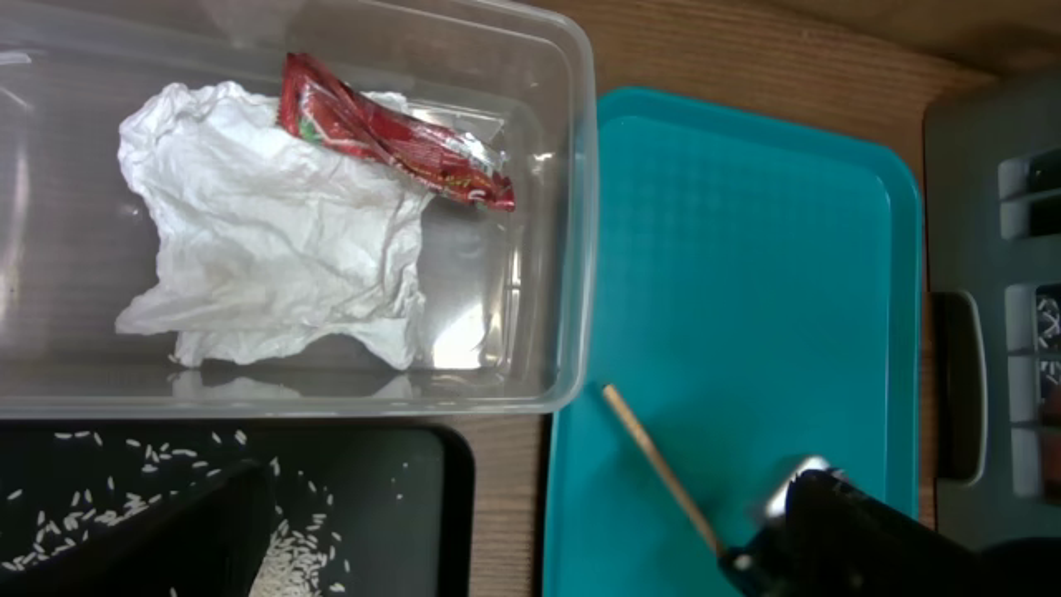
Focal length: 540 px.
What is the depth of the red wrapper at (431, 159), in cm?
27.5
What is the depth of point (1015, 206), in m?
0.402
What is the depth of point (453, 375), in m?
0.327
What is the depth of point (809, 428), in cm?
40.4
